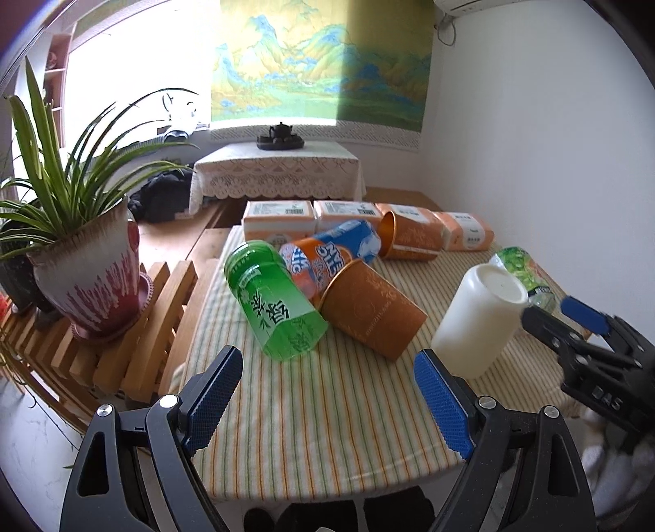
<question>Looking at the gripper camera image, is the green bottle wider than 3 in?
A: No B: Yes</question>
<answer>A: No</answer>
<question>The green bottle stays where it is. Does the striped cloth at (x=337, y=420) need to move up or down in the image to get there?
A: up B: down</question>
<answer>A: up</answer>
